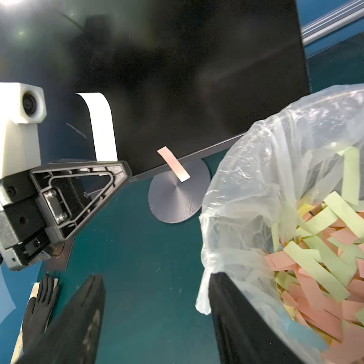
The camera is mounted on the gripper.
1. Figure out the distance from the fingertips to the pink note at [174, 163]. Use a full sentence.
The pink note at [174, 163] is located 11.0 inches from the end effector's fingertips.
